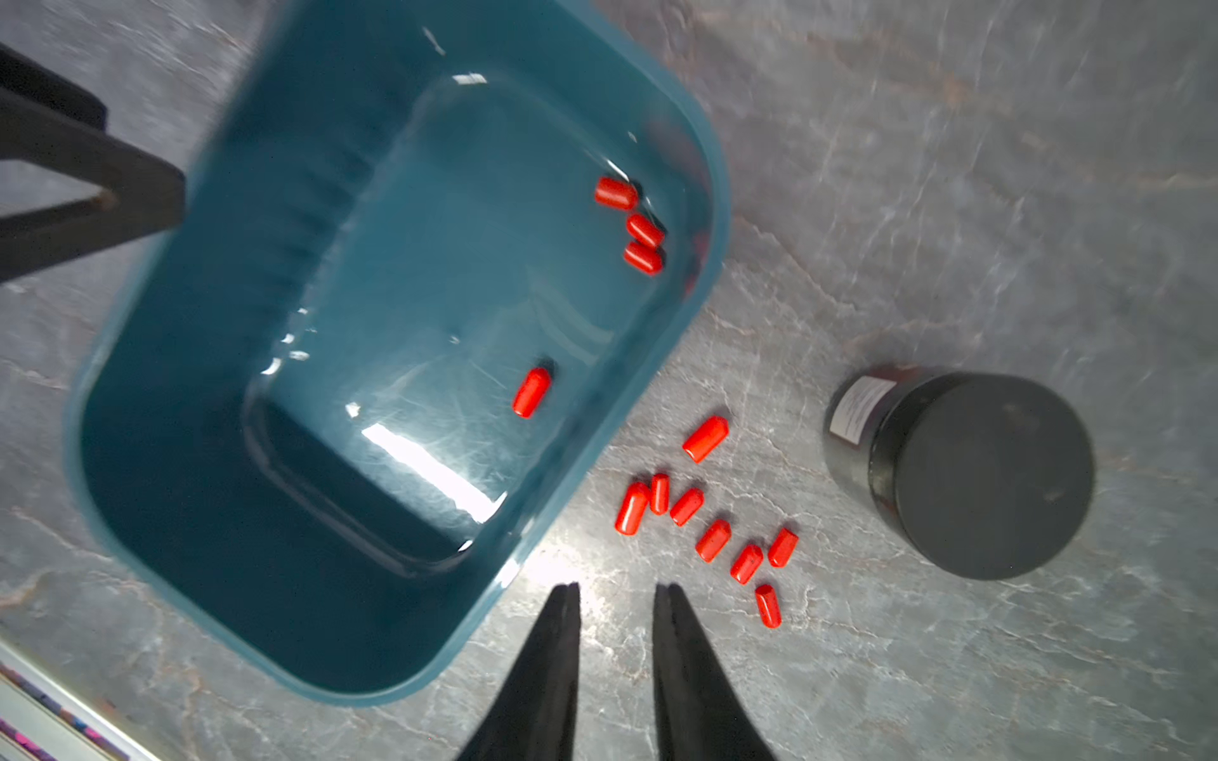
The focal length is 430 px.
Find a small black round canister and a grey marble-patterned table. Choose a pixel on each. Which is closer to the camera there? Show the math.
Small black round canister: pixel (989, 475), depth ≈ 14.9 cm
Grey marble-patterned table: pixel (989, 659), depth ≈ 21.4 cm
Compare the depths: 14.9 < 21.4
Closer: small black round canister
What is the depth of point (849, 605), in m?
0.214
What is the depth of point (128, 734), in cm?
23.6
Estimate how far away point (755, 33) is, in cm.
19.4
